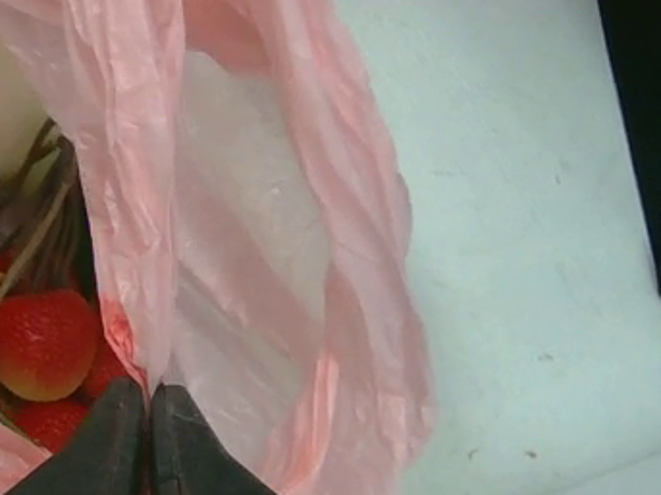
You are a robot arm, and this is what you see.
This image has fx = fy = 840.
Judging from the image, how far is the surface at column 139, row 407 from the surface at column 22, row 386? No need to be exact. The distance separating the surface at column 139, row 407 and the surface at column 22, row 386 is roughly 17 centimeters.
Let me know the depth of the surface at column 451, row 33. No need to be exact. From the viewpoint of this photo, the surface at column 451, row 33 is 43 centimeters away.
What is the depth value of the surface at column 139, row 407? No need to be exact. The depth of the surface at column 139, row 407 is 12 centimeters.
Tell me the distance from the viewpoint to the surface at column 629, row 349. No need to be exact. The picture puts the surface at column 629, row 349 at a depth of 44 centimeters.
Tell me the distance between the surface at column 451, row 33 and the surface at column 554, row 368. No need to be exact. From the surface at column 451, row 33 to the surface at column 554, row 368 it is 17 centimeters.
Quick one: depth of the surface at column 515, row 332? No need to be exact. From the viewpoint of this photo, the surface at column 515, row 332 is 42 centimeters away.
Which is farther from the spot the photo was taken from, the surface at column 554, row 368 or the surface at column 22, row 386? Of the surface at column 554, row 368 and the surface at column 22, row 386, the camera is farther from the surface at column 554, row 368.
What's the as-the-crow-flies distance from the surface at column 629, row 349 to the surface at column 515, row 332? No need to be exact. Measured point to point, the surface at column 629, row 349 and the surface at column 515, row 332 are 6 centimeters apart.
